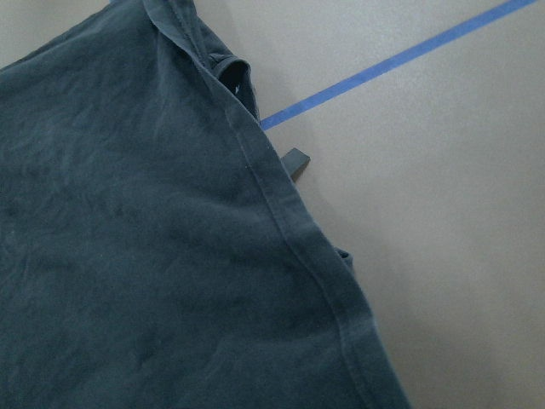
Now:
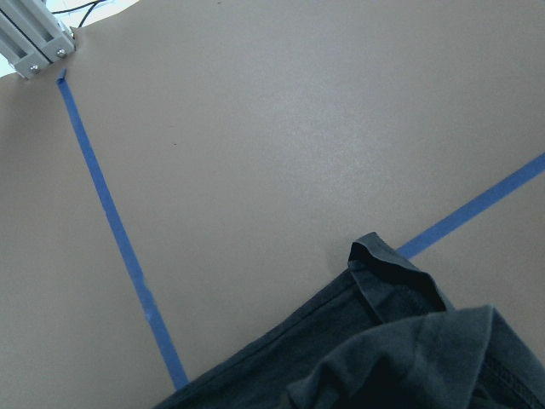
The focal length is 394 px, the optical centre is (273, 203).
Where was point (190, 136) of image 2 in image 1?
out of view
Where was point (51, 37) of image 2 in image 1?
out of view
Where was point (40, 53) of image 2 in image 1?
out of view
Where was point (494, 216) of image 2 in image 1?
[427, 59]
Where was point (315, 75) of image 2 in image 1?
out of view
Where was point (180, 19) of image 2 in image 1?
out of view
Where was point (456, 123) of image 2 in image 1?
out of view
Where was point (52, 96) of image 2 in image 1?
out of view
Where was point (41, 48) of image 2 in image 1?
out of view
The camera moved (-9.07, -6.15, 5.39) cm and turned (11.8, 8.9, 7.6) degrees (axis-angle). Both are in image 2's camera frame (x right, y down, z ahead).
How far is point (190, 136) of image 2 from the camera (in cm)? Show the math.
Same point in image 1: out of view, so can't triangulate
Depth by eye ≈ 34.6 cm
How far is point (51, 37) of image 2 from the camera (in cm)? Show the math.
Same point in image 1: out of view, so can't triangulate
Depth by eye ≈ 40.8 cm
